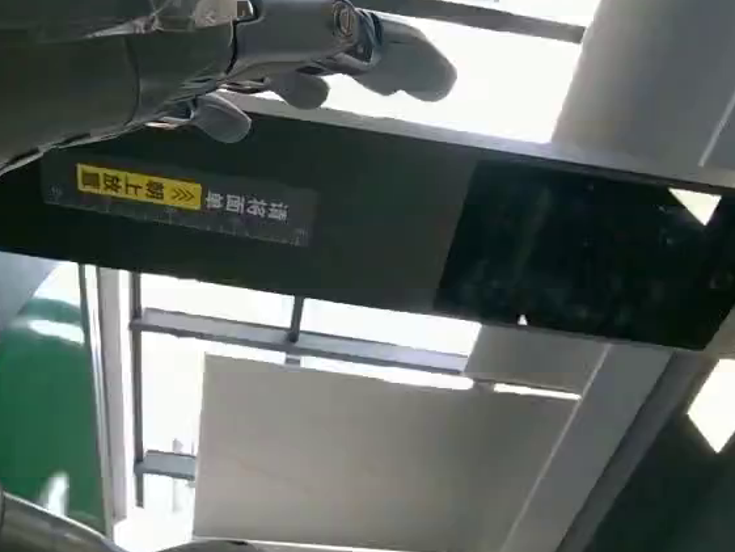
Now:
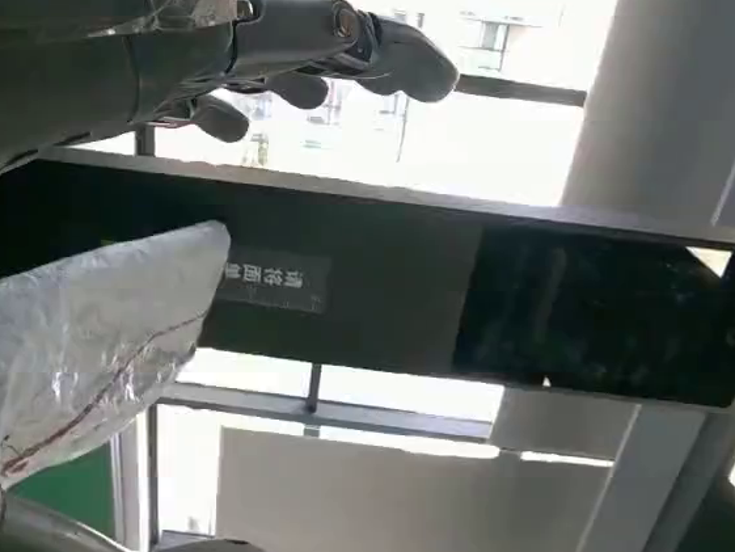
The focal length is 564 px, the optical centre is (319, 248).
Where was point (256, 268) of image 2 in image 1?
[239, 198]
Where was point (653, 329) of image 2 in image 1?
[637, 272]
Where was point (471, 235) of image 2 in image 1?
[462, 171]
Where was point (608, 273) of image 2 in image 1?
[599, 215]
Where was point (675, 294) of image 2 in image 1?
[663, 238]
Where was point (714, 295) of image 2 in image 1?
[702, 240]
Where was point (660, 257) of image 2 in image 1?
[654, 200]
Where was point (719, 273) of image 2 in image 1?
[705, 217]
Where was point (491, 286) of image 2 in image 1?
[480, 224]
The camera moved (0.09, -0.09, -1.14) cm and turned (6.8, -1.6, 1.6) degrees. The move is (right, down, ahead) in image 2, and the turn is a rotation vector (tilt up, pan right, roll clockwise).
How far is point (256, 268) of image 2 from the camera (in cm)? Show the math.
In image 1: (239, 198)
Lens distortion: small
Corrected for the turn = (239, 198) rotated by (-6.8, 1.6, -1.6) degrees = (255, 267)
Parallax in x = 255 − 256 = -1 px, too small to triangulate
Depth ≈ 45.4 cm
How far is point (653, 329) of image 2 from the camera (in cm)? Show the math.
In image 1: (637, 272)
Lens distortion: small
Corrected for the turn = (637, 272) rotated by (-6.8, 1.6, -1.6) degrees = (663, 331)
Parallax in x = 663 − 653 = 10 px
Pixels from centre = 663 − 319 = 344 px
Depth = (focal length × move right − pixels from centre × move ahead) ÷ parallax = (564 × 0.09 − 344 × (-1.14)) ÷ 10 = (50.76 − (-392.16)) ÷ 10 = 442.92 ÷ 10 = 44.3 cm
